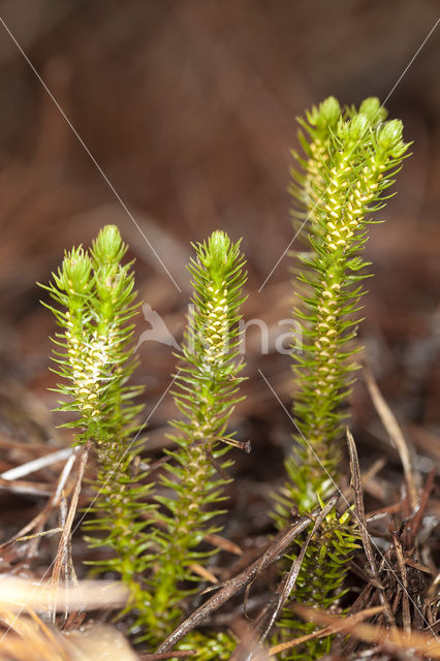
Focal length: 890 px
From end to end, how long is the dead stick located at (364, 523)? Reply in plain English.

The span of the dead stick located at (364, 523) along its longest direction is 3.8 cm.

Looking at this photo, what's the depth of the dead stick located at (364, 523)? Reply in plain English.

Seen from the camera, the dead stick located at (364, 523) lies at a depth of 16.6 cm.

